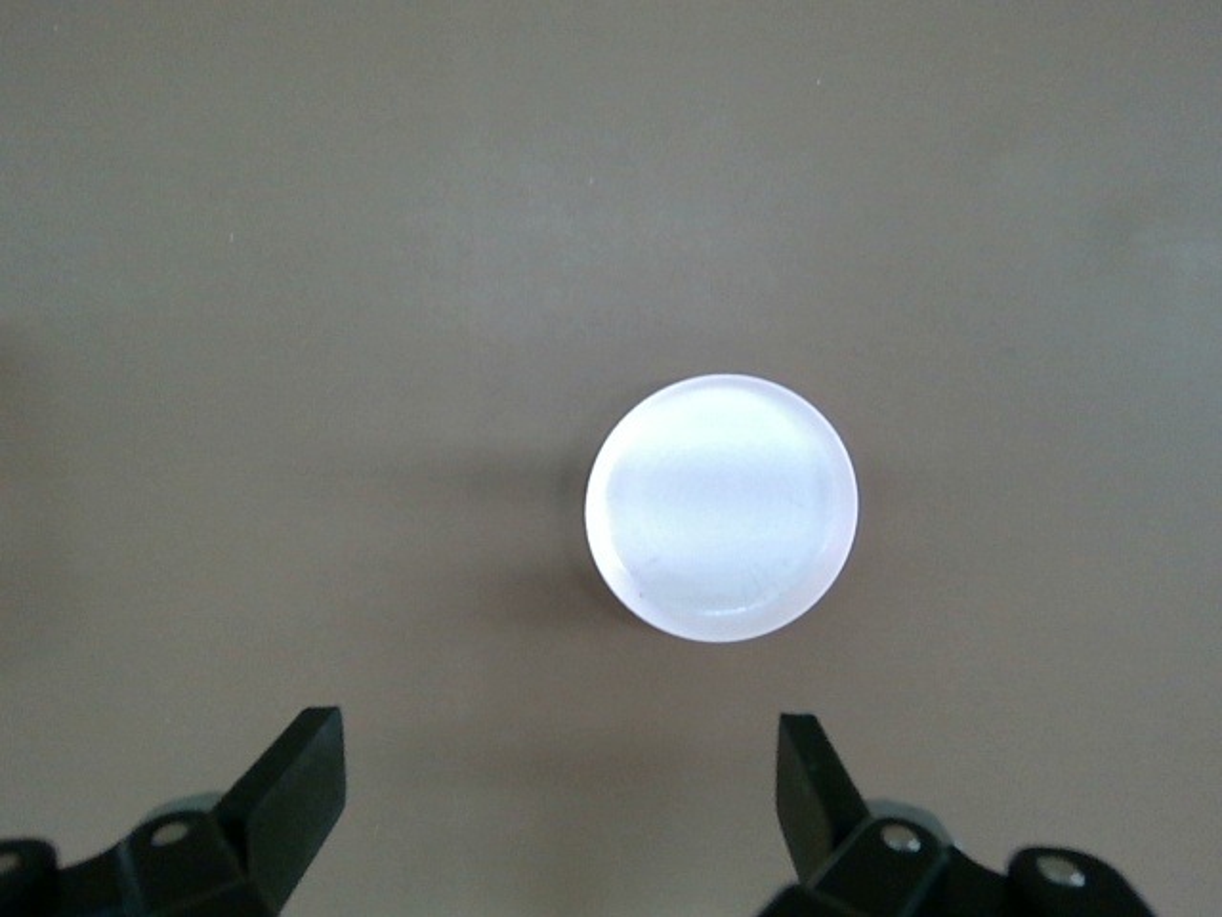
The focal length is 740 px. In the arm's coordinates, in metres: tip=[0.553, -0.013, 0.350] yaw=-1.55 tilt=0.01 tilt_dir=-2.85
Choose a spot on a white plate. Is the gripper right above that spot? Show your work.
White plate: pixel (722, 486)
Where the gripper would land: (592, 486)
Offset right in the image ≈ 0.090 m
Offset up in the image ≈ -0.004 m
Image right, in the arm's axes = (cos(yaw), sin(yaw)) = (cos(-1.55), sin(-1.55)) = (0.021, -1.000)
Image up, in the arm's axes = (-sin(yaw), cos(yaw)) = (1.000, 0.021)
Move = offset right × image right + offset up × image up = 0.090 × (0.021, -1.000) + (-0.004) × (1.000, 0.021) = (-0.002, -0.090) m
Target = tip + move = (0.553, -0.013) + (-0.002, -0.090) = (0.551, -0.103) m
Length of the move = √((-0.002)² + (-0.090)²) = 0.090 m
Lined up (within 0.02 m)? 0.090 ≥ 0.02, so no
